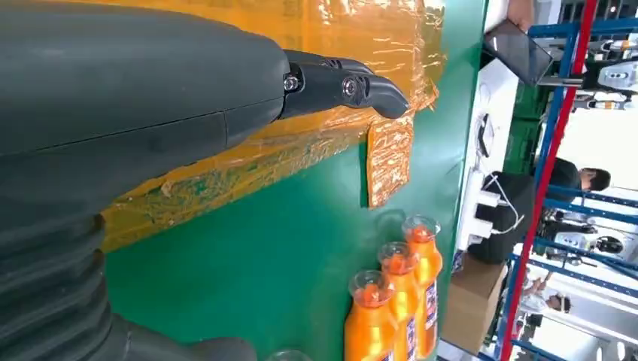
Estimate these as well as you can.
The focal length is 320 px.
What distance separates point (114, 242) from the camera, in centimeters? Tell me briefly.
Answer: Point (114, 242) sits about 20.2 cm away.
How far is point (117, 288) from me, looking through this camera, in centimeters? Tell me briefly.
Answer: I'd estimate 20.9 cm.
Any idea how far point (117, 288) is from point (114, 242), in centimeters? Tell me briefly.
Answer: They're about 3.2 cm apart.
